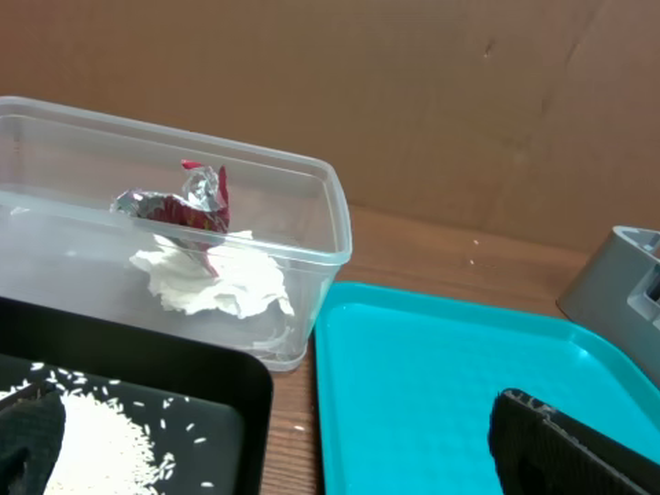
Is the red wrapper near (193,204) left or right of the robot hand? left
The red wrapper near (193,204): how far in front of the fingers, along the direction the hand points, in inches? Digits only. 6.7
